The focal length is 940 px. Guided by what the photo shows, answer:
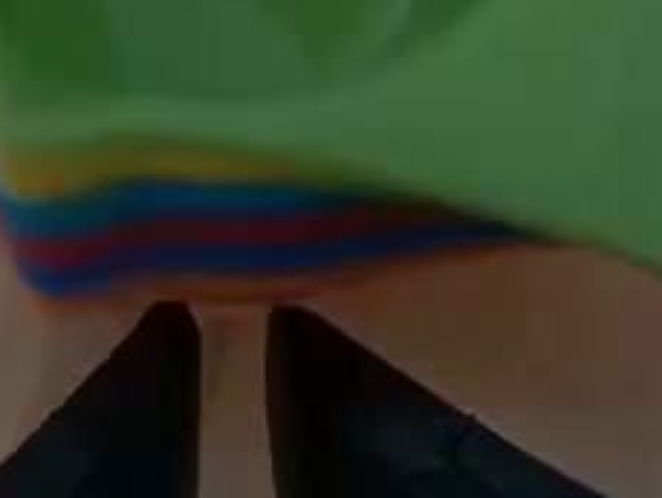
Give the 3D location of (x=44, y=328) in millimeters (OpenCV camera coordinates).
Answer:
(-43, 12, 137)

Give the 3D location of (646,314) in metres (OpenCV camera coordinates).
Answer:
(0.044, 0.009, 0.144)

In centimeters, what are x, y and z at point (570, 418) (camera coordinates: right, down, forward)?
(3.3, 2.3, 14.1)

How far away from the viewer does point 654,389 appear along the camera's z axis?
0.142 m

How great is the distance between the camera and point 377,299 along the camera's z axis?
14.1 cm

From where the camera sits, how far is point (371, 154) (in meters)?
0.079

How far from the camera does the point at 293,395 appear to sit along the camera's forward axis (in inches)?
3.61

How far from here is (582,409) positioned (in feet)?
0.462

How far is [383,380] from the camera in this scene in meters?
0.087

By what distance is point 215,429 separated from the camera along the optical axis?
136 mm

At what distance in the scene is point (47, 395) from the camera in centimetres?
13.5

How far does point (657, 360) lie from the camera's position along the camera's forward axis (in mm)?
143
